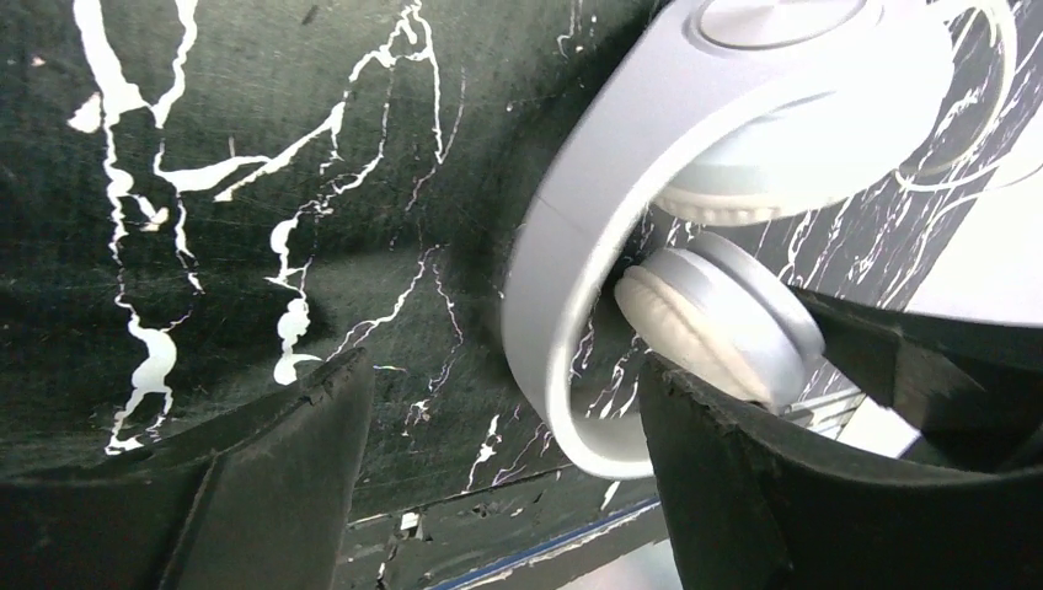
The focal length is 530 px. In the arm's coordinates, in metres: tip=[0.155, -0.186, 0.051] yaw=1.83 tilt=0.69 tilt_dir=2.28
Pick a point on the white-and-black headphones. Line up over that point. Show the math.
White-and-black headphones: pixel (748, 122)
Going straight down, the gripper lands at: (433, 300)
Gap right in the image ≈ 0.064 m
Gap up in the image ≈ 0.061 m
Image right, in the arm's axes = (cos(yaw), sin(yaw)) = (cos(1.83), sin(1.83)) = (-0.256, 0.967)
Image up, in the arm's axes = (-sin(yaw), cos(yaw)) = (-0.967, -0.256)
Move = gap right × image right + gap up × image up = 0.064 × (-0.256, 0.967) + 0.061 × (-0.967, -0.256) = (-0.075, 0.046) m
Goal = tip + move = (0.155, -0.186) + (-0.075, 0.046) = (0.080, -0.140) m
Distance to move = √((-0.075)² + 0.046²) = 0.088 m
Already lined up (within 0.02 m)? 0.088 ≥ 0.02, so no
